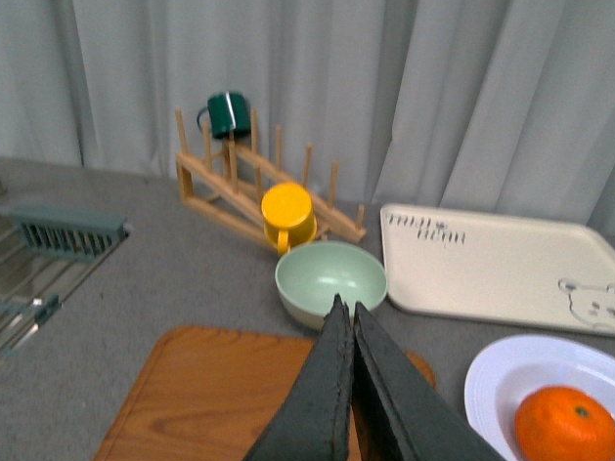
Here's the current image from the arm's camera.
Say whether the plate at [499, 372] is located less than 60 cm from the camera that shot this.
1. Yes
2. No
1. Yes
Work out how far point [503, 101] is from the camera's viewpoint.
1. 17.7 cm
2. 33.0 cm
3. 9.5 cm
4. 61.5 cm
4. 61.5 cm
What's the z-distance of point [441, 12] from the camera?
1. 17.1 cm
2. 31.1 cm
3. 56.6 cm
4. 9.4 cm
3. 56.6 cm
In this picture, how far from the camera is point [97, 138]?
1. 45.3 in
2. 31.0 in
2. 31.0 in
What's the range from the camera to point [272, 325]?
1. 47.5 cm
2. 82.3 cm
1. 47.5 cm
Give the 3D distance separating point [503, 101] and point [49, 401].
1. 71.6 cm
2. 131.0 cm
1. 71.6 cm
